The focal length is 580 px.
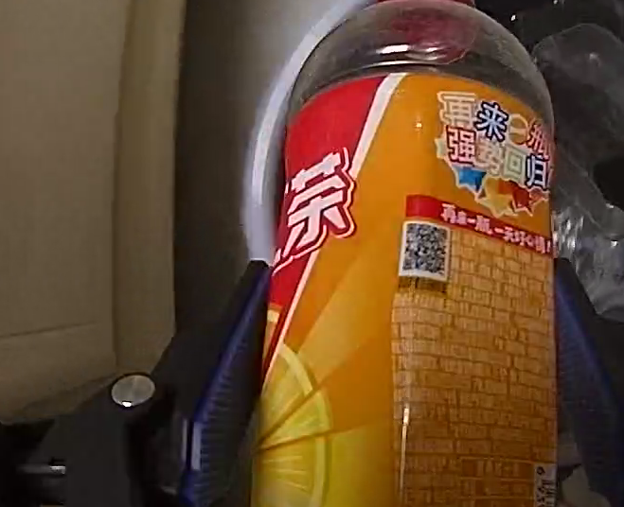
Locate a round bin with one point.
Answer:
[274,127]

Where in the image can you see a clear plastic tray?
(615, 96)

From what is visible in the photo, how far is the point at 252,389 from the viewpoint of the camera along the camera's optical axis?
0.102 meters

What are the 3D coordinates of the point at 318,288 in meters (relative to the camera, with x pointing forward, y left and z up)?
(0.098, -0.001, -0.006)

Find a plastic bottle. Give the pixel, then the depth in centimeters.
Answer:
[416,355], 8.8 centimeters

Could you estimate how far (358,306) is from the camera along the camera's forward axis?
0.093 metres

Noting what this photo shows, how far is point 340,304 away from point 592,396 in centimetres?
4.3

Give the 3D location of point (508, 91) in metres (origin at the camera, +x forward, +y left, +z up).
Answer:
(0.107, -0.038, 0.032)

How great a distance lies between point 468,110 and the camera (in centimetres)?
10.2

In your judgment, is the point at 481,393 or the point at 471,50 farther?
the point at 471,50

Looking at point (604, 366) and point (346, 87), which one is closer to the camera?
point (604, 366)

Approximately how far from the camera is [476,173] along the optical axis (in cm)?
9.9

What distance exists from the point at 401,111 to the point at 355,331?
0.040 meters

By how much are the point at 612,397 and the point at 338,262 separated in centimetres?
4.9

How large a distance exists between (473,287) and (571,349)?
0.023 m

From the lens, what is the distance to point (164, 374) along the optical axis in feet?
0.302

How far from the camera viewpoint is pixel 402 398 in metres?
0.086

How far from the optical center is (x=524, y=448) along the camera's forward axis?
0.286 feet

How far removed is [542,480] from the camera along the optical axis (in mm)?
87
